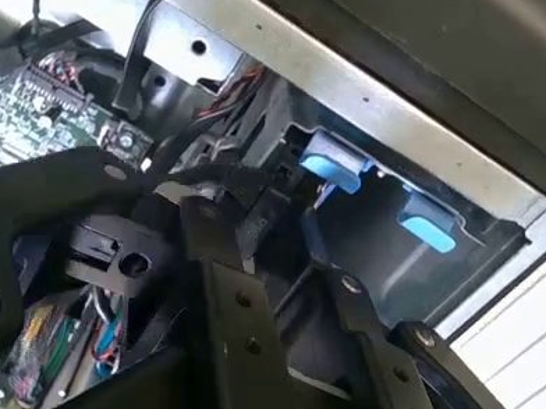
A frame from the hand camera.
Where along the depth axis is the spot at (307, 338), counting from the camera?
~11.3cm
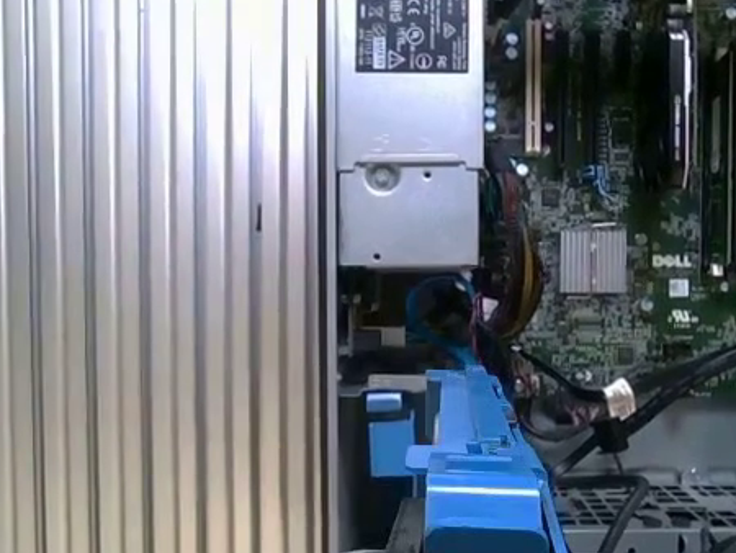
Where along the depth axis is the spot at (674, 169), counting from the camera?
~34.8cm
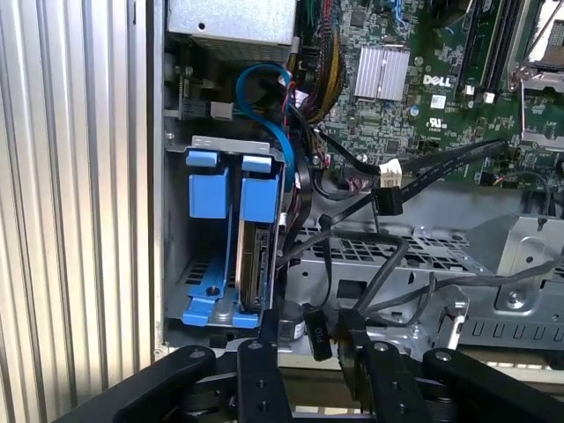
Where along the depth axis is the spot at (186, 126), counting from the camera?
~21.9cm
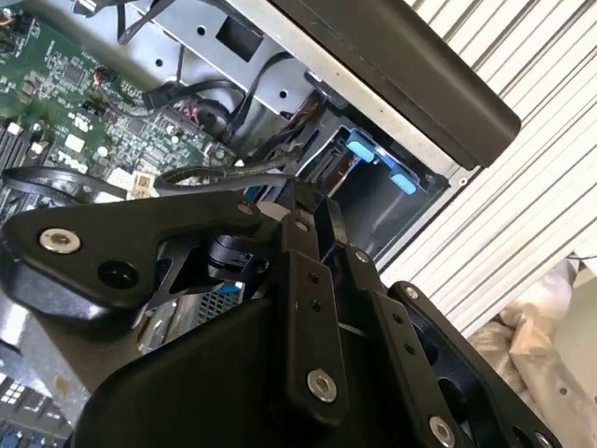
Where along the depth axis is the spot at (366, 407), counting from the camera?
~7.2cm
